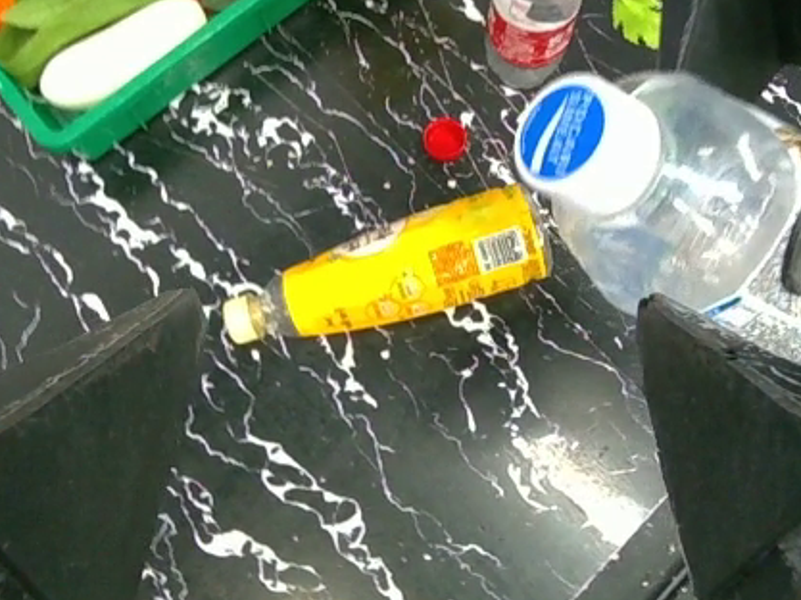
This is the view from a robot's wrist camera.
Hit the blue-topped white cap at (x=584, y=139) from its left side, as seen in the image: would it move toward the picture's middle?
No

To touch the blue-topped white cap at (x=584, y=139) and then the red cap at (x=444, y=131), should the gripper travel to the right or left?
Left

